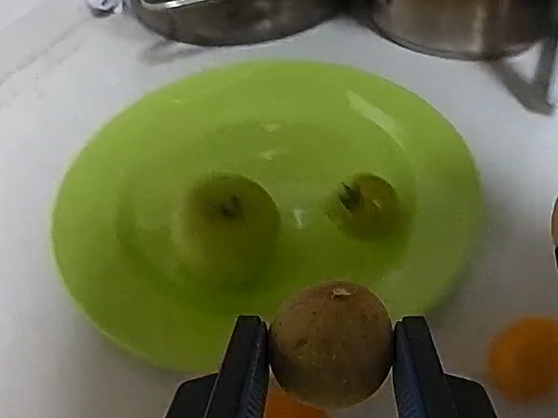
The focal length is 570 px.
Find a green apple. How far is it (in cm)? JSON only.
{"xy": [226, 229], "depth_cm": 22.8}
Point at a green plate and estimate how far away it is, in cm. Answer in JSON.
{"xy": [152, 153], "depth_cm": 32.2}
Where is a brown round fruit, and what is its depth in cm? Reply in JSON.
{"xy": [330, 344], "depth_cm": 11.0}
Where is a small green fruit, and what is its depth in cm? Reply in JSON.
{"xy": [365, 204], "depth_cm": 26.2}
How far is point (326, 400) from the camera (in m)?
0.112
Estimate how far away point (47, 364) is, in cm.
23.0
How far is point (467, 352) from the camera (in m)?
0.233
